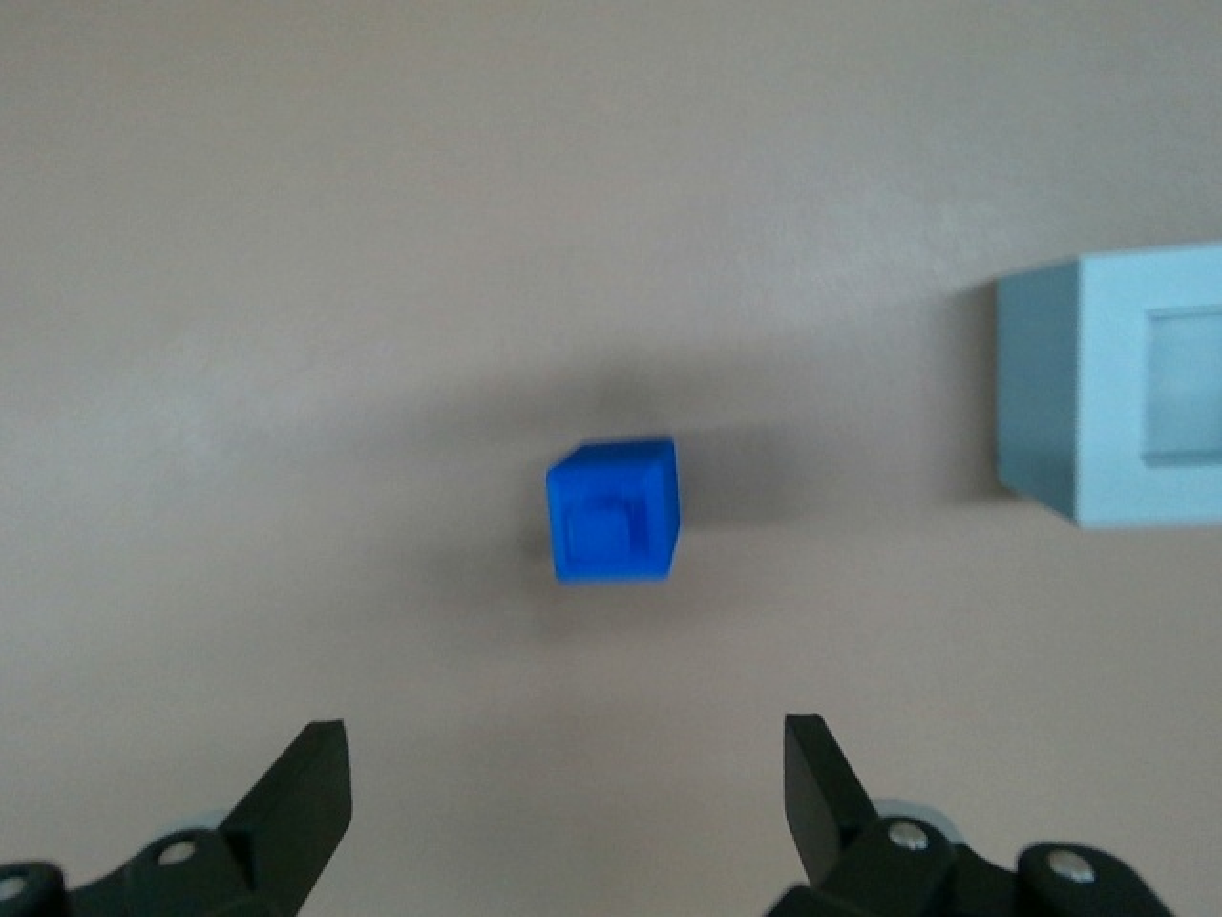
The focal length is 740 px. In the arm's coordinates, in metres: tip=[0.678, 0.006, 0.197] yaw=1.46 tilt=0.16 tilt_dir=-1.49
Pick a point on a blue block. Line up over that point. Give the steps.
Blue block: pixel (613, 511)
Where the gripper would land: (648, 547)
Offset right in the image ≈ -0.014 m
Offset up in the image ≈ 0.015 m
Image right, in the arm's axes = (cos(yaw), sin(yaw)) = (cos(1.46), sin(1.46)) = (0.111, 0.994)
Image up, in the arm's axes = (-sin(yaw), cos(yaw)) = (-0.994, 0.111)
Move = offset right × image right + offset up × image up = -0.014 × (0.111, 0.994) + 0.015 × (-0.994, 0.111) = (-0.016, -0.012) m
Target = tip + move = (0.678, 0.006) + (-0.016, -0.012) = (0.662, -0.006) m
Length of the move = √((-0.016)² + (-0.012)²) = 0.02000 m
Already lined up (within 0.02 m)? 0.02000 ≥ 0.02, so no
